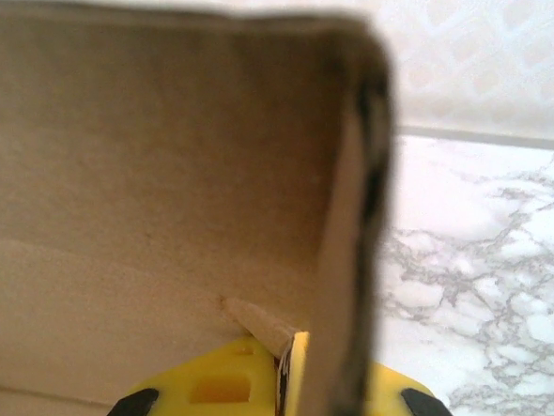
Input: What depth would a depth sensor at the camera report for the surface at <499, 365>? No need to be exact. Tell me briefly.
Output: Roughly 10 inches from the viewpoint.
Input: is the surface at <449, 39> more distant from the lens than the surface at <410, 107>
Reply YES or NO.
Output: NO
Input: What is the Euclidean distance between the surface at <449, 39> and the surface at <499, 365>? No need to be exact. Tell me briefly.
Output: Around 11 inches, point to point.
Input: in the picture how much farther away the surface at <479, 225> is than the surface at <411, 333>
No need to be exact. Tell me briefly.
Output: 2 inches, approximately.
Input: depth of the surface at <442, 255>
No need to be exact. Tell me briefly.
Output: Its depth is about 12 inches.
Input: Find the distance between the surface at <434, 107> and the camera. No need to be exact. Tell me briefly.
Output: 16 inches.
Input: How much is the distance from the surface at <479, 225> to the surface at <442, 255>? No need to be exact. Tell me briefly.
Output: It's about 2 inches.
